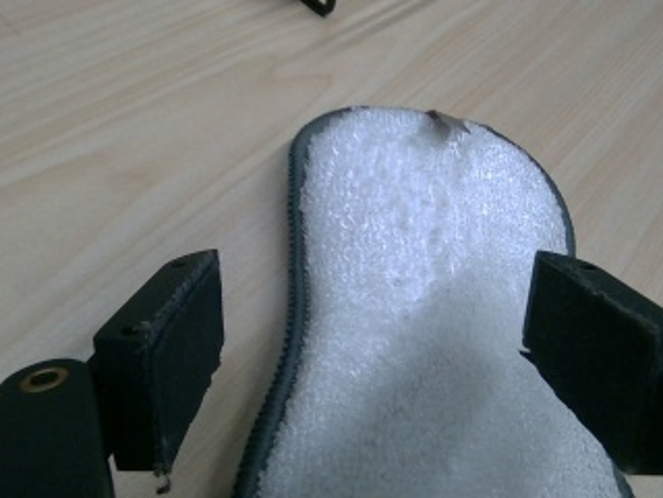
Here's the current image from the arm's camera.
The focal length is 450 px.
Query: Less than 70 millimeters from the camera: is that where point (48, 283) is? True or false?
Result: false
Query: What distance is point (407, 235) from the camera at? In millimeters, please.
Result: 144 millimeters
Query: What's the range from the camera to point (255, 283)? In millimeters, please.
Result: 135 millimeters
